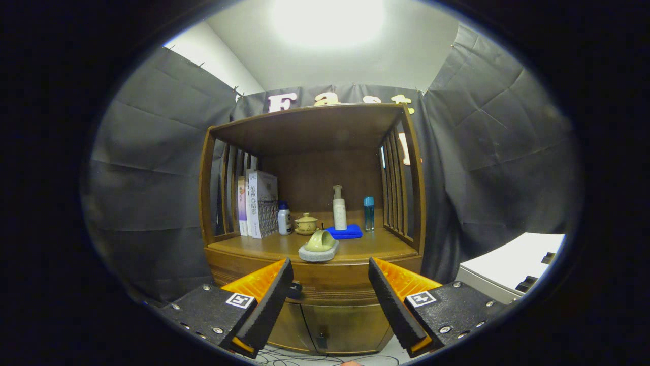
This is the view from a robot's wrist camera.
From where the picture was taken, the small dark knob at [295, 290] is about twenty-nine centimetres away.
In terms of distance to the camera, between the white pump bottle at [339, 208] and point [346, 132] the larger belongs to the white pump bottle at [339, 208].
For the wooden roof board at [314, 127] versus the small white bottle at [284, 219], the deeper object is the small white bottle.
The slim blue bottle at [369, 213] appears at a camera distance of fifty-eight centimetres.
From the lens, the drawer at [330, 292] is about thirty centimetres away.
In the real scene, the small lidded tea bowl at [307, 223] and the small dark knob at [295, 290] are separated by twenty-nine centimetres, point to point.
